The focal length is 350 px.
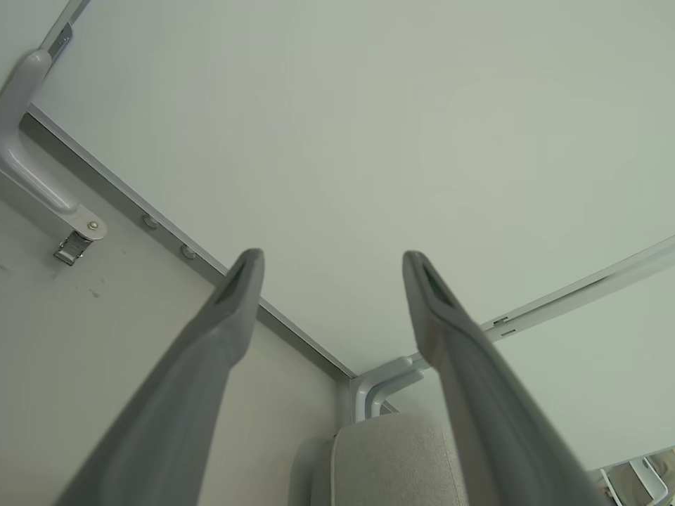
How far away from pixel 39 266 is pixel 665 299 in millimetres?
1251

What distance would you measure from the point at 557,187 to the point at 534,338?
0.42 m

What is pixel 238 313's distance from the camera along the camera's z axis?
82 mm

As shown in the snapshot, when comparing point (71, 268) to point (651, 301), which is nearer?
point (71, 268)

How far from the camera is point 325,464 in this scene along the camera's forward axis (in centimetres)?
66.4

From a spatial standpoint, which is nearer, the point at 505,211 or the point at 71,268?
the point at 71,268

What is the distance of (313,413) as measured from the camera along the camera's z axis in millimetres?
852

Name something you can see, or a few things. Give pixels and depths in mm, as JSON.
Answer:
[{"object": "cushion", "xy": [392, 457], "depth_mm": 594}]

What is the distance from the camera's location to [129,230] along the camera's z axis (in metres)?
0.66

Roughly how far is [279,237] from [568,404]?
3.324 feet

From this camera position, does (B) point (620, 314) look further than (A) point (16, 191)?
Yes

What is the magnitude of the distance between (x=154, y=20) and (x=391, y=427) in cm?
77.1

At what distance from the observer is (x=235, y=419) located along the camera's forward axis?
2.143 ft

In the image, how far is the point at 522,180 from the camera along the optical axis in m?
0.61

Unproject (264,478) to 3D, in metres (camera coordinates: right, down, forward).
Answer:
(-0.137, 0.426, 0.641)

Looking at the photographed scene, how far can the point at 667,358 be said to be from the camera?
36.40 inches

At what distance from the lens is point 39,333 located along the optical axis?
17.78 inches

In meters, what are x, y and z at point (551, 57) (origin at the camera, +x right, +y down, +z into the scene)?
(0.309, -0.282, 0.485)
